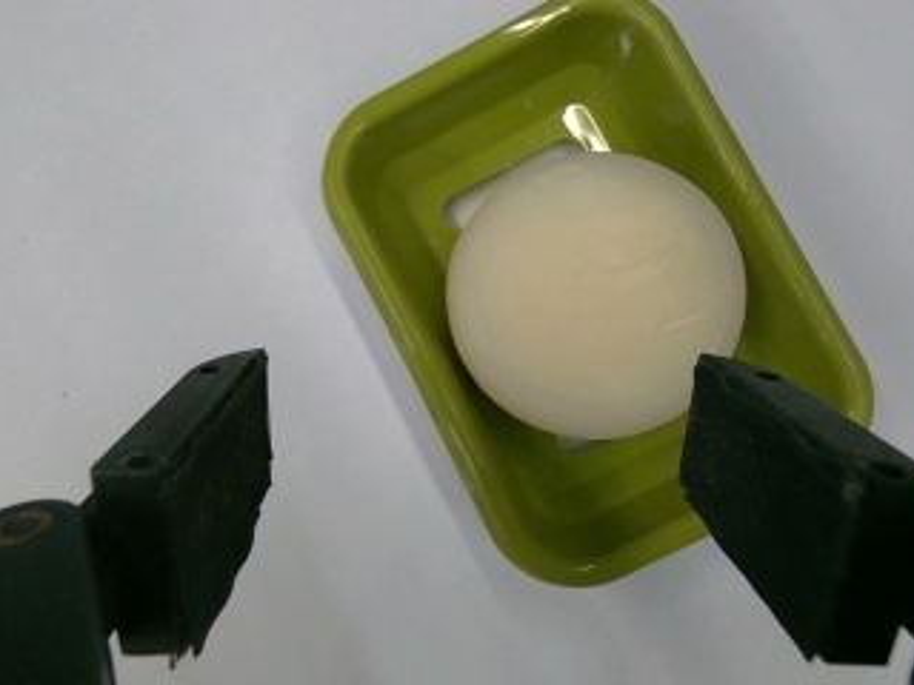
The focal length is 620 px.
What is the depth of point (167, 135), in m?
0.194
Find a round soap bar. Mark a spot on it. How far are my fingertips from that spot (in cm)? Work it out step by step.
Where the fingertips would meet: pixel (465, 378), depth ≈ 11.2 cm
Round soap bar: pixel (595, 312), depth ≈ 13.3 cm
Ahead = object depth − fingertip depth = 13.3 − 11.2 = 2.1 cm
Right of the fingertips ≈ 3.0 cm
Down from the fingertips ≈ -1.3 cm
Straight-line distance = √(ahead² + right² + down²) = √(2.1² + 3.0² + (-1.3)²) = 3.9 cm
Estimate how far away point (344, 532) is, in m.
0.183
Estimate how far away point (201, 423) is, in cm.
7.3
